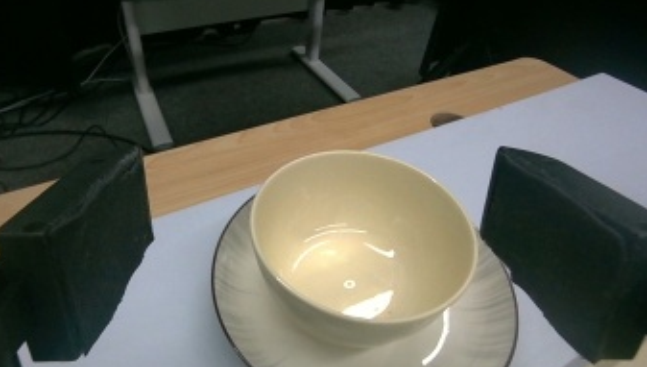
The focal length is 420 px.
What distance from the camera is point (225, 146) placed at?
1.346ft

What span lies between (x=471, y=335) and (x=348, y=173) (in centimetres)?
12.2

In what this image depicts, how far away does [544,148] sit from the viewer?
0.429m

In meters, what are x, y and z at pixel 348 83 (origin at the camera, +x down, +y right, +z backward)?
(-0.409, 0.098, -1.731)

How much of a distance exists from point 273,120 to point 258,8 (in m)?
0.445

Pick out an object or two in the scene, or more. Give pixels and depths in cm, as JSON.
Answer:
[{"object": "bowl", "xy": [363, 239], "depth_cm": 29.6}]

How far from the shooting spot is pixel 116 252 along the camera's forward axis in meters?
0.078

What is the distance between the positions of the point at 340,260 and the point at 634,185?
297 millimetres

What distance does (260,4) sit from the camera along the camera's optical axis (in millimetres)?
1577

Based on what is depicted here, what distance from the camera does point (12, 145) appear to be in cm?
129.6

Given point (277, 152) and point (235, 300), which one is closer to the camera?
point (235, 300)

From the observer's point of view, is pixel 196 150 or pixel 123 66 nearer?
pixel 196 150

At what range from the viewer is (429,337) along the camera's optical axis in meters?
0.254

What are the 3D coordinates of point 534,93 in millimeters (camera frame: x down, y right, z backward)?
(-115, 267, -553)

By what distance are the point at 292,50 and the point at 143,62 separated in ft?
2.263

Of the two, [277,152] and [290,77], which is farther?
[290,77]

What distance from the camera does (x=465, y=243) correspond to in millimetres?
230

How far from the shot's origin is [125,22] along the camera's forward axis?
53.88 inches
